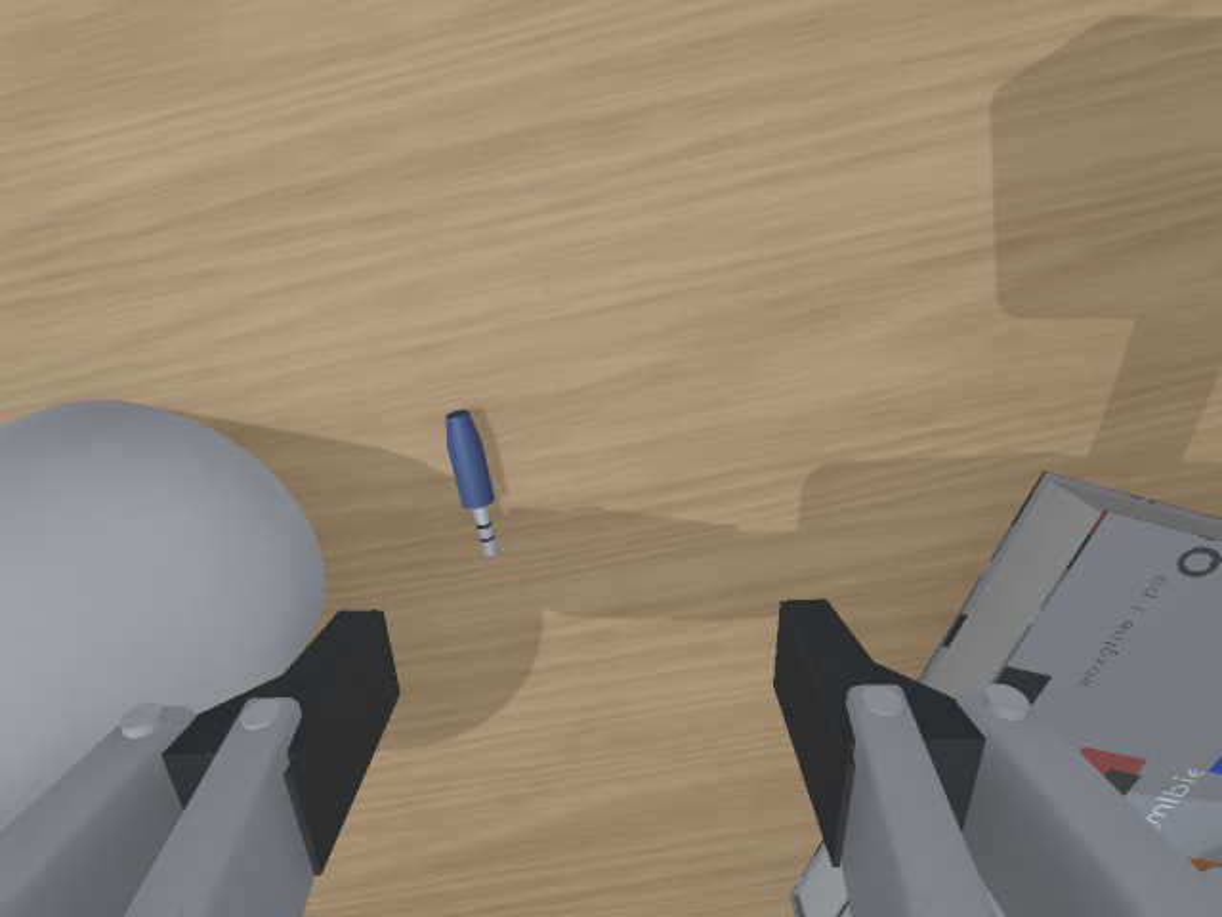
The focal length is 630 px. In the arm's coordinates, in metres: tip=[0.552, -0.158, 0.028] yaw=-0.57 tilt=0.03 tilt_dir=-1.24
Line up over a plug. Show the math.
Plug: pixel (472, 474)
Going straight down, the gripper lands at: (587, 515)
Offset right in the picture ≈ -0.024 m
Offset up in the picture ≈ 0.015 m
Picture right, in the arm's axes = (cos(yaw), sin(yaw)) = (cos(-0.57), sin(-0.57)) = (0.842, -0.540)
Picture up, in the arm's axes = (-sin(yaw), cos(yaw)) = (0.540, 0.842)
Move = offset right × picture right + offset up × picture up = -0.024 × (0.842, -0.540) + 0.015 × (0.540, 0.842) = (-0.012, 0.026) m
Target = tip + move = (0.552, -0.158) + (-0.012, 0.026) = (0.540, -0.132) m
Distance to move = √((-0.012)² + 0.026²) = 0.029 m
Already lined up (within 0.02 m)? 0.029 ≥ 0.02, so no
